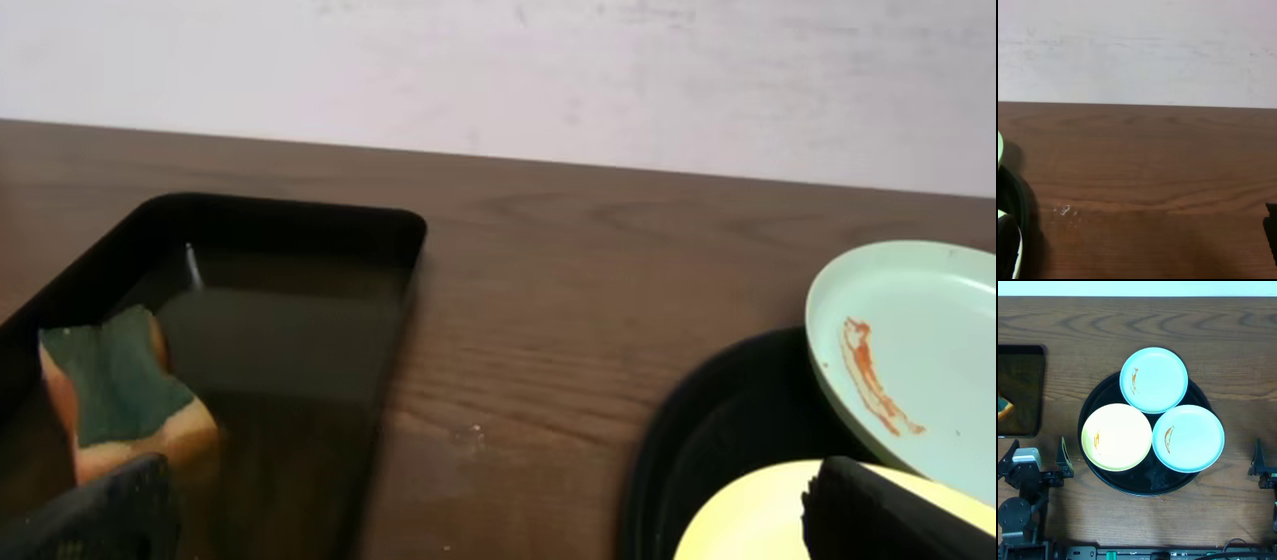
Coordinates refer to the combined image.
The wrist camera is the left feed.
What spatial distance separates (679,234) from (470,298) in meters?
0.189

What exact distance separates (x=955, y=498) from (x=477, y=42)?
1.499ft

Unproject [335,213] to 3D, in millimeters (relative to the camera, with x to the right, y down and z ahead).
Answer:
(-107, -44, 424)

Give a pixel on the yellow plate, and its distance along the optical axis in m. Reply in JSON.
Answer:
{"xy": [751, 540], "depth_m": 0.271}

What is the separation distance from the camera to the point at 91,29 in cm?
57.4

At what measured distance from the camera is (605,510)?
0.958 ft

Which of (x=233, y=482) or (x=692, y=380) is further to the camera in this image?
(x=692, y=380)

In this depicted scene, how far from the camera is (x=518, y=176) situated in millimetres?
584

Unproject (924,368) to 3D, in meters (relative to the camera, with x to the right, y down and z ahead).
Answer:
(0.231, 0.048, 0.351)

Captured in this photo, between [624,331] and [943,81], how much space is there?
15.60 inches

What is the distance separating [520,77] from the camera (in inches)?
22.24

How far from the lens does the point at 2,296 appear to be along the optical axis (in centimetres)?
39.4

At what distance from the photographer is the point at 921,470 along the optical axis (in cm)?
29.3

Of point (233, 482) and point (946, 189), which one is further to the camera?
point (946, 189)

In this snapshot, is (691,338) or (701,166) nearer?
(691,338)

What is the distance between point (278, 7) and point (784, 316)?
47.5 centimetres

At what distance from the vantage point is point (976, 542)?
0.069 meters

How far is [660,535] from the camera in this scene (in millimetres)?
279
